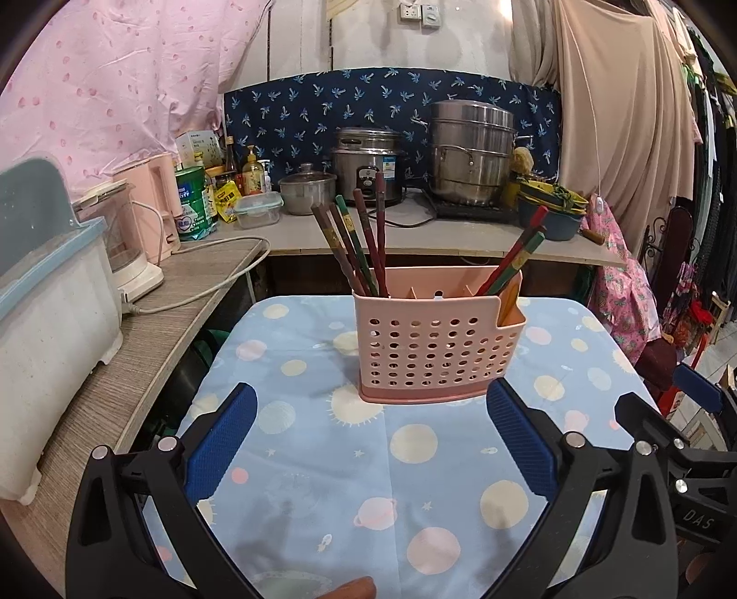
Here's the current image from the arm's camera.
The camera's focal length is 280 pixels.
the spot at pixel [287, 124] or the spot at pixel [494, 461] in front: spot at pixel [494, 461]
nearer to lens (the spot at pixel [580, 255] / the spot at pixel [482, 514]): spot at pixel [482, 514]
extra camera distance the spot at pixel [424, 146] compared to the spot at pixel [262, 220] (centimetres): 27.3
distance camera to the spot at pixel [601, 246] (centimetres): 72.9
